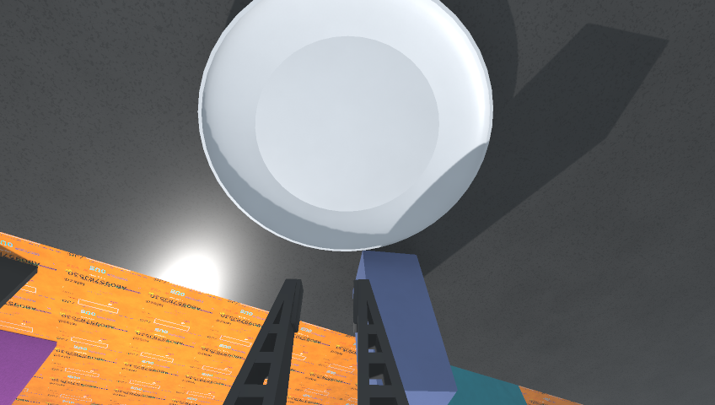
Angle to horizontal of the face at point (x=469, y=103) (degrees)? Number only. 22
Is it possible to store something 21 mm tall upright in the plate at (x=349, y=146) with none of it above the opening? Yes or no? no
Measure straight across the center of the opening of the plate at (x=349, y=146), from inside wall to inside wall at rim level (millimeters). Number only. 200
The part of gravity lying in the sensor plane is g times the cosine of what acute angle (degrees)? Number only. 55
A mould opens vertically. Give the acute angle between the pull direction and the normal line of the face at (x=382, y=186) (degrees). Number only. 0
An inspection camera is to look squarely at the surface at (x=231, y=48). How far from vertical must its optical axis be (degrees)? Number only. 31
